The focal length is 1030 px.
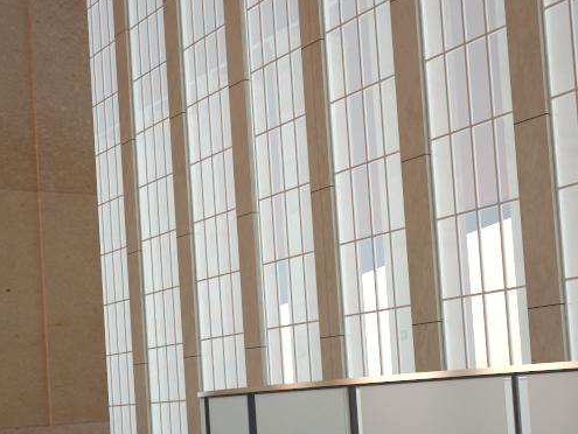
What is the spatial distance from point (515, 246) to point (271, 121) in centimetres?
908

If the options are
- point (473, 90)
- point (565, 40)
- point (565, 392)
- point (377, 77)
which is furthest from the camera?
point (377, 77)

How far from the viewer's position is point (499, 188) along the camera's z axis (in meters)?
20.1

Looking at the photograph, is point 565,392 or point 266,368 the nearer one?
point 565,392

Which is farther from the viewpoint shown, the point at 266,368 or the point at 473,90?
the point at 266,368

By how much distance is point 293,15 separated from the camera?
86.0ft

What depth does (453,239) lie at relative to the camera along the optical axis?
69.1 ft

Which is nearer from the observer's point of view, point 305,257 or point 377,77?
point 377,77

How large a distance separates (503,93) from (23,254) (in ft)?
42.9

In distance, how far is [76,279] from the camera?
30.7 ft

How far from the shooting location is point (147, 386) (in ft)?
104

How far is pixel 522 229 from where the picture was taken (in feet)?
63.5

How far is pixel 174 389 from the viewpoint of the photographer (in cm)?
3044

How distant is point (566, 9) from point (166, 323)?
16339 mm

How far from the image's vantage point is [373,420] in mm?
13363

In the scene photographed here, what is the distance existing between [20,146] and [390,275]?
1421 centimetres

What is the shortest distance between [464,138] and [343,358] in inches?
236

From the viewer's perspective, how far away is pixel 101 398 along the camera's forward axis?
925 cm

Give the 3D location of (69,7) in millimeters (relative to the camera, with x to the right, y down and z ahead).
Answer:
(-1991, -1884, 9820)

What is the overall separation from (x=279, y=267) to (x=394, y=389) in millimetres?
13148

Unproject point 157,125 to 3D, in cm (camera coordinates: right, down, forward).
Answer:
(-396, -271, 3195)

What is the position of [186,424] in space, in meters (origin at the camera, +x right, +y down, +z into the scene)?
(-3.00, 6.02, 29.78)

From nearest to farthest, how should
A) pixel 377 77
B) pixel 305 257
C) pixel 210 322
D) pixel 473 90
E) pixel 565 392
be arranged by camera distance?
pixel 565 392, pixel 473 90, pixel 377 77, pixel 305 257, pixel 210 322
